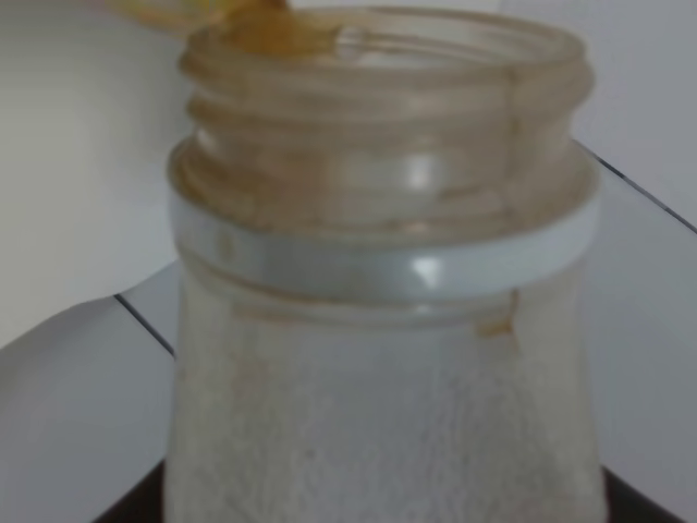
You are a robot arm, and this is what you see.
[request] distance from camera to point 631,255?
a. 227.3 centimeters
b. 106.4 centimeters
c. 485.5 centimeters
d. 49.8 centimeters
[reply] d. 49.8 centimeters
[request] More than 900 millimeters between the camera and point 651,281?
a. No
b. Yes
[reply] a. No
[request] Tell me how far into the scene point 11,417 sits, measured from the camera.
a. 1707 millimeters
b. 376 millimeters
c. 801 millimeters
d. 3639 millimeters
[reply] b. 376 millimeters
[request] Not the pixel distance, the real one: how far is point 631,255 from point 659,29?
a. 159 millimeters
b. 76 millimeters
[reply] a. 159 millimeters
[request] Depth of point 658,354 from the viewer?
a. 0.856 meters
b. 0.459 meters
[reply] b. 0.459 meters
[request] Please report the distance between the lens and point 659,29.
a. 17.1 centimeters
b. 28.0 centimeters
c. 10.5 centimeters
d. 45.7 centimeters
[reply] d. 45.7 centimeters
